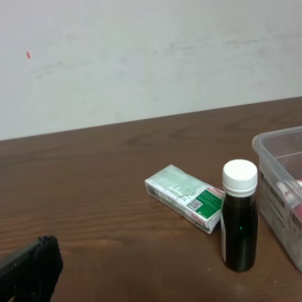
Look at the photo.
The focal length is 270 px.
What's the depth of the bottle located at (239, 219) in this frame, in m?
0.232 m
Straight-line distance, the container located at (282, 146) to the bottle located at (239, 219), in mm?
121 mm
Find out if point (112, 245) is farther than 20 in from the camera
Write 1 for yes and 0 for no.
0
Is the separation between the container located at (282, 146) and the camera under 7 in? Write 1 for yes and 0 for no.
0
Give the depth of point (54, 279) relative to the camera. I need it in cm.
9.7 cm
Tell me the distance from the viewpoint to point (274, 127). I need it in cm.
50.2 cm
